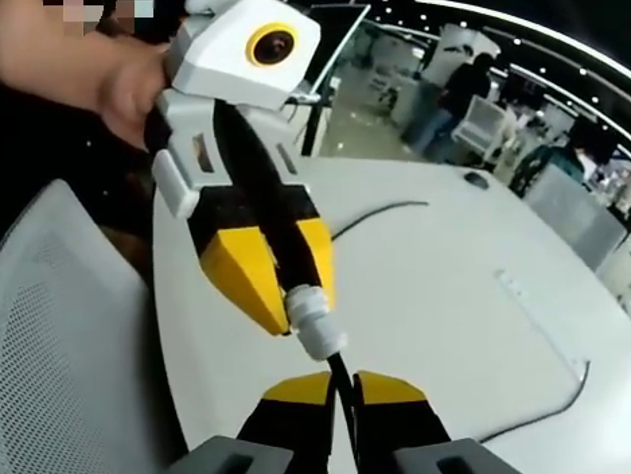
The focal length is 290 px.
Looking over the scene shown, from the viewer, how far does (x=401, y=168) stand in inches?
30.17

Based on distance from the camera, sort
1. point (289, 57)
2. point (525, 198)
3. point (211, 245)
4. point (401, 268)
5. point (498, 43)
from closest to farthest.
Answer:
point (211, 245)
point (289, 57)
point (401, 268)
point (525, 198)
point (498, 43)

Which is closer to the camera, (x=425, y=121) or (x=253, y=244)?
(x=253, y=244)

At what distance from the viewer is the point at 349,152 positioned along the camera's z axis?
2.76 m

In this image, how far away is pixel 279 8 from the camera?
108 millimetres

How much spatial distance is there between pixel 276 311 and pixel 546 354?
518 mm

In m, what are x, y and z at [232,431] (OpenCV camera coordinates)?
(-0.081, 0.180, 0.213)

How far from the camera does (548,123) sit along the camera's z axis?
9.883ft

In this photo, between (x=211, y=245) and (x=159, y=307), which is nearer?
(x=211, y=245)

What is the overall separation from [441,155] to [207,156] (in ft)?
10.72

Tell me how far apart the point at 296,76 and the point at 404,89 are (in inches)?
170.06

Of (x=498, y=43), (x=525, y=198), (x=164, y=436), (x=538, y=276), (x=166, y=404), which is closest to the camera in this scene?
(x=164, y=436)

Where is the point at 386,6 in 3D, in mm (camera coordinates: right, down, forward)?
(1255, -4351, 3933)

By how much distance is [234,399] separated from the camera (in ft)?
0.78

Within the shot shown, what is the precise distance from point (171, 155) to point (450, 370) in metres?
0.37

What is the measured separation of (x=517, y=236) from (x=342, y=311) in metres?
0.62

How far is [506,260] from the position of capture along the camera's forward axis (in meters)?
0.55

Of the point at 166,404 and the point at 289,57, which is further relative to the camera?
the point at 166,404

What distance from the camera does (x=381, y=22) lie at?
4.25 metres

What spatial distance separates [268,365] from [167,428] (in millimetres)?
132

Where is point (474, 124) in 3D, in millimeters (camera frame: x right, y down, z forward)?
(1618, -1163, 2442)

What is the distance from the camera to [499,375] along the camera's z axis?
31.2cm

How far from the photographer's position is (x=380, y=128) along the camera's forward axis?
11.873 ft
